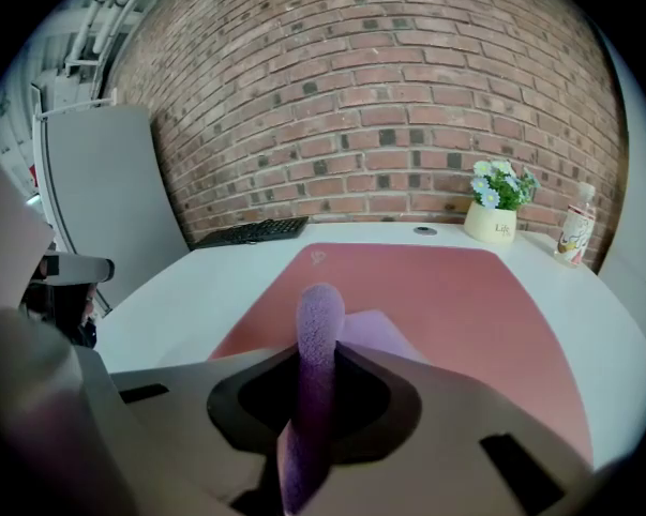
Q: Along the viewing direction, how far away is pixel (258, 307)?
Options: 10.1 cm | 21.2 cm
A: 21.2 cm
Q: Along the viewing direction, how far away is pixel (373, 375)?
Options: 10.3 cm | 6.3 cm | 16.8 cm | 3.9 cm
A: 6.3 cm
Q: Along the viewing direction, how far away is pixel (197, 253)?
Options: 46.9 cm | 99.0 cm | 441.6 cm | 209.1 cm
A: 46.9 cm
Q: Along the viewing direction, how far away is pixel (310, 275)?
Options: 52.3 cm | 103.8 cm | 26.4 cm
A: 26.4 cm
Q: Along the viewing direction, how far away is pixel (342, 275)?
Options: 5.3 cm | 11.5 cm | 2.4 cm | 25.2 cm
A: 25.2 cm
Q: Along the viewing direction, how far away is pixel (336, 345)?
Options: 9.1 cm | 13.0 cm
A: 9.1 cm
